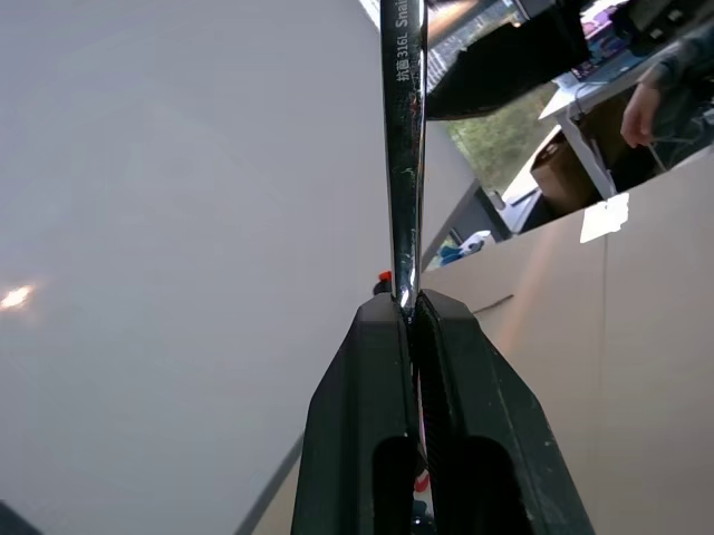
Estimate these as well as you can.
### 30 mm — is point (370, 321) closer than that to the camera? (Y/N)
N

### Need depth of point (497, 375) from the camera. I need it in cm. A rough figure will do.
7 cm

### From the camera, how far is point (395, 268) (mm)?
97 mm

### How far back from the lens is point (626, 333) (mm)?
386 mm

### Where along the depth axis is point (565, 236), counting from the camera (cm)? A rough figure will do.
61 cm

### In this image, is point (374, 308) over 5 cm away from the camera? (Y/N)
Y

